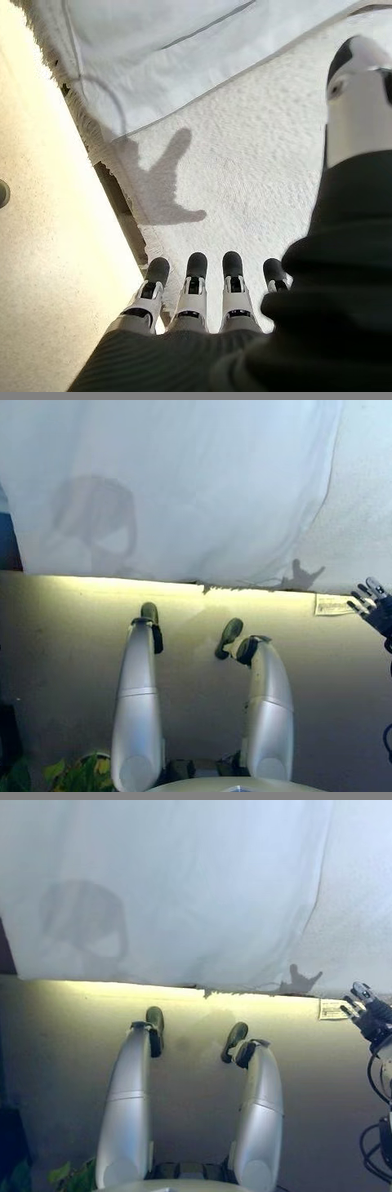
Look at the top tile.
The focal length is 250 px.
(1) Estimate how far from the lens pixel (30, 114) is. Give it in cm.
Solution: 38.8 centimetres.
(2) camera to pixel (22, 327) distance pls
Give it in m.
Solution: I'd estimate 0.380 metres.
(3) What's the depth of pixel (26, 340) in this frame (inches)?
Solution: That's 15.0 inches.
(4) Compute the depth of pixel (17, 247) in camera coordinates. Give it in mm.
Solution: 381 millimetres or so.
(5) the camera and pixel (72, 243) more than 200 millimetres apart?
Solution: yes
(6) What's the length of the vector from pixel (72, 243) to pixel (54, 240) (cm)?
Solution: They're about 2.4 centimetres apart.
